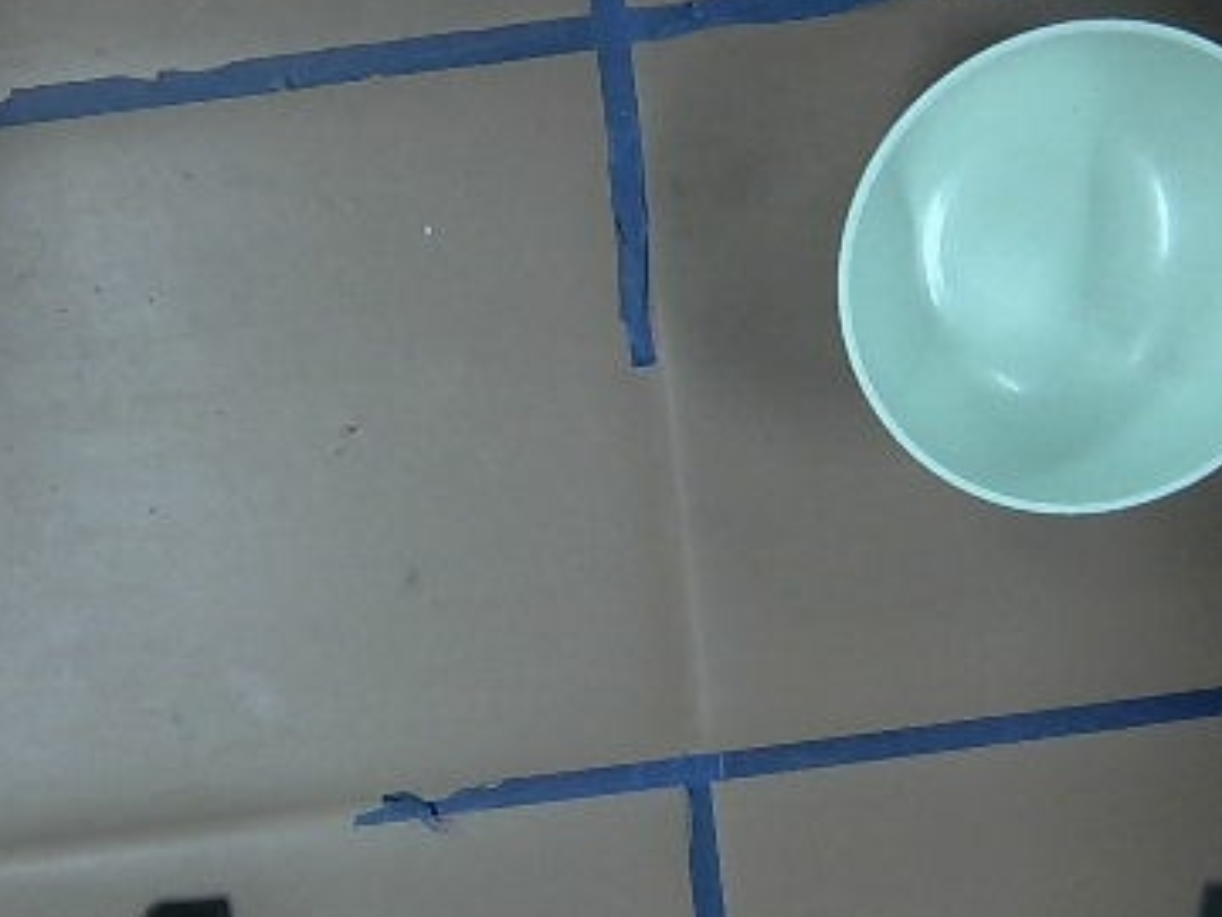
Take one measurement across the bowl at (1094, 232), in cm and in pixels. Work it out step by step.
Actual size ≈ 13.6 cm
Edge pixels: (1087, 22), (1087, 511)
Size in pixels = 511 − 22 = 489 px
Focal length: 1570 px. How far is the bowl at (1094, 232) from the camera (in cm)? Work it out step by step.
Depth = focal length × actual size / size in pixels = 1570 × 13.6 / 489 = 43.7 cm
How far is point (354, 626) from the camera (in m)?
0.495
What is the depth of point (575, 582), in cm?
49.4
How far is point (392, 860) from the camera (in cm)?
51.5
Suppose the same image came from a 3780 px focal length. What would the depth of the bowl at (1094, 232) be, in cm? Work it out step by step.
Depth = focal length × actual size / size in pixels = 3780 × 13.6 / 489 = 105.1 cm
